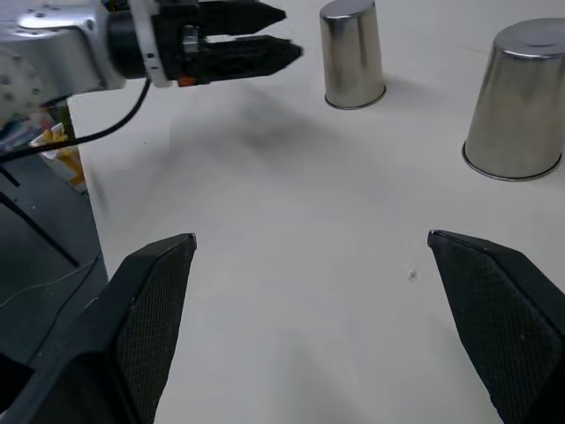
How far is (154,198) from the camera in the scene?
0.30 m

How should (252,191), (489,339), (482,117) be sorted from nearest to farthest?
(489,339), (482,117), (252,191)

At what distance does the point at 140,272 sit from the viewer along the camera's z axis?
0.234 ft

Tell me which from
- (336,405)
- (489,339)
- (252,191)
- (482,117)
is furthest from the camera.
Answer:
(252,191)

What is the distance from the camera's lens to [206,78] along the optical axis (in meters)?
0.25

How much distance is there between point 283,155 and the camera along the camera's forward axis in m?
0.29

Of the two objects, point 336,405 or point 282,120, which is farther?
point 282,120

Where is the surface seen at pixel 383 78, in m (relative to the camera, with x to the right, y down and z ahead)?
(0.103, -0.130, 0.336)

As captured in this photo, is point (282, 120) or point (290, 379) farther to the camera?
point (282, 120)

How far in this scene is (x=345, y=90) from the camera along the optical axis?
1.034 feet

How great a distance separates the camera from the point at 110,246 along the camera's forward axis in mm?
279

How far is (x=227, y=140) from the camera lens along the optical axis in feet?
1.08

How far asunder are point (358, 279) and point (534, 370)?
140 millimetres

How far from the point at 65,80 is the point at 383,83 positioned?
0.27 meters

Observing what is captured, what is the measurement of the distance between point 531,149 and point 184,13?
0.24 metres

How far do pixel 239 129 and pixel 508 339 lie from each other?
29.9 cm

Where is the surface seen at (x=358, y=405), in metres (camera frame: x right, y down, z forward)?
(0.036, 0.086, 0.153)

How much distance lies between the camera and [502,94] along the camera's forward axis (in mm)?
198

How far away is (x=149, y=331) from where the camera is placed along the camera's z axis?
6.8cm

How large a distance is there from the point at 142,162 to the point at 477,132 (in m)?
0.29

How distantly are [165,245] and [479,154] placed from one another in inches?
8.74

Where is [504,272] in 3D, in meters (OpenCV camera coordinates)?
(0.046, 0.012, 0.070)

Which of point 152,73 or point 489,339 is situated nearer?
point 489,339
